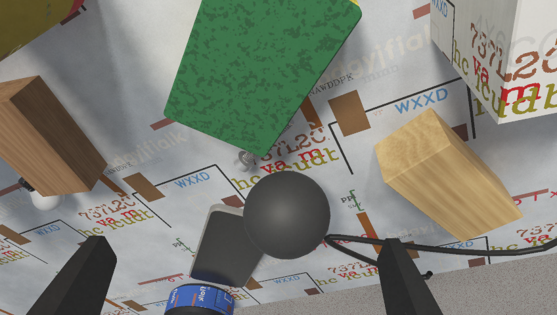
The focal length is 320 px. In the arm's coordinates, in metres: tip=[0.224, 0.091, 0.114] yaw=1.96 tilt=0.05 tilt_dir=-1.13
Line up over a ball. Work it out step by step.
Ball: pixel (286, 214)
Going straight down, the gripper lands at: (263, 121)
Error right in the picture ≈ 0.016 m
Error up in the picture ≈ -0.063 m
Picture right, in the arm's axes = (cos(yaw), sin(yaw)) = (cos(1.96), sin(1.96)) = (-0.379, 0.925)
Picture up, in the arm's axes = (-sin(yaw), cos(yaw)) = (-0.925, -0.379)
Move = error right × picture right + error up × picture up = 0.016 × (-0.379, 0.925) + (-0.063) × (-0.925, -0.379) = (0.052, 0.039) m
New position = tip + move = (0.224, 0.091) + (0.052, 0.039) = (0.276, 0.130) m
Length of the move = √(0.052² + 0.039²) = 0.065 m
Lined up before the move (within 0.02 m)? 0.065 ≥ 0.02, so no
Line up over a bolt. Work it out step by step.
Bolt: pixel (247, 157)
Going straight down, the gripper lands at: (263, 121)
Error right in the picture ≈ -0.014 m
Error up in the picture ≈ -0.054 m
Picture right, in the arm's axes = (cos(yaw), sin(yaw)) = (cos(1.96), sin(1.96)) = (-0.379, 0.925)
Picture up, in the arm's axes = (-sin(yaw), cos(yaw)) = (-0.925, -0.379)
Move = error right × picture right + error up × picture up = -0.014 × (-0.379, 0.925) + (-0.054) × (-0.925, -0.379) = (0.055, 0.008) m
New position = tip + move = (0.224, 0.091) + (0.055, 0.008) = (0.279, 0.099) m
Length of the move = √(0.055² + 0.008²) = 0.056 m
Lined up before the move (within 0.02 m)? 0.056 ≥ 0.02, so no
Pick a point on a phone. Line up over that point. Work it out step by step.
Phone: pixel (225, 249)
Going straight down, the gripper lands at: (263, 121)
Error right in the picture ≈ -0.043 m
Error up in the picture ≈ -0.186 m
Picture right, in the arm's axes = (cos(yaw), sin(yaw)) = (cos(1.96), sin(1.96)) = (-0.379, 0.925)
Picture up, in the arm's axes = (-sin(yaw), cos(yaw)) = (-0.925, -0.379)
Move = error right × picture right + error up × picture up = -0.043 × (-0.379, 0.925) + (-0.186) × (-0.925, -0.379) = (0.188, 0.031) m
New position = tip + move = (0.224, 0.091) + (0.188, 0.031) = (0.412, 0.122) m
Length of the move = √(0.188² + 0.031²) = 0.191 m
Lined up before the move (within 0.02 m)? 0.191 ≥ 0.02, so no
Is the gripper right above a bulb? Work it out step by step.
Bulb: pixel (41, 201)
Going straight down, the gripper lands at: (263, 121)
Error right in the picture ≈ -0.188 m
Error up in the picture ≈ -0.103 m
Picture right, in the arm's axes = (cos(yaw), sin(yaw)) = (cos(1.96), sin(1.96)) = (-0.379, 0.925)
Picture up, in the arm's axes = (-sin(yaw), cos(yaw)) = (-0.925, -0.379)
Move = error right × picture right + error up × picture up = -0.188 × (-0.379, 0.925) + (-0.103) × (-0.925, -0.379) = (0.167, -0.135) m
New position = tip + move = (0.224, 0.091) + (0.167, -0.135) = (0.391, -0.044) m
Length of the move = √(0.167² + (-0.135)²) = 0.215 m
Lined up (within 0.02 m)? 0.215 ≥ 0.02, so no
